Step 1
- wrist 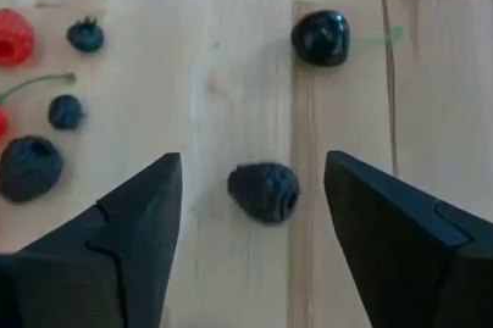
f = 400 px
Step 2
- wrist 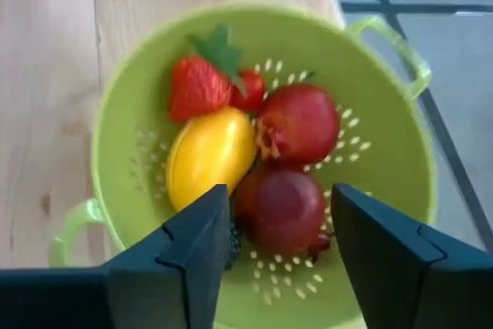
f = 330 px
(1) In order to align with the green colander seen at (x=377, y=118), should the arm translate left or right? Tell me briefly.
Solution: Pretty sure it's right.
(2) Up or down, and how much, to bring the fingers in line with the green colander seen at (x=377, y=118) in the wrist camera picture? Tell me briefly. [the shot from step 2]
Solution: Jog 7 millimetres up.
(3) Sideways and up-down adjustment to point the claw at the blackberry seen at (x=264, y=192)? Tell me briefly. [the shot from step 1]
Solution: Adjust 4 millimetres to the right and 24 millimetres down.
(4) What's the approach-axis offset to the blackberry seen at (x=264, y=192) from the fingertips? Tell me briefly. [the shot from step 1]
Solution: The blackberry seen at (x=264, y=192): 29 millimetres.
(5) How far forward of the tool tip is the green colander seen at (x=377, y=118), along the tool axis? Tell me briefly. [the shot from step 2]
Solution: 78 millimetres more.
